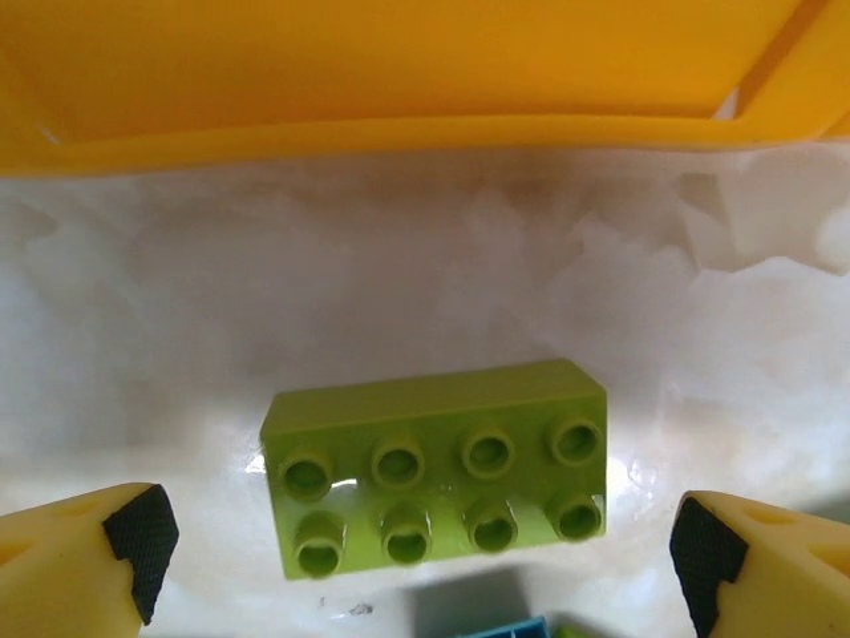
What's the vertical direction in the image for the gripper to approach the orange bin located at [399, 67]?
Up.
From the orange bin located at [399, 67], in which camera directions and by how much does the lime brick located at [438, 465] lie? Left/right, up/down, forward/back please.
Right: 0.006 meters, down: 0.057 meters and forward: 0.034 meters.
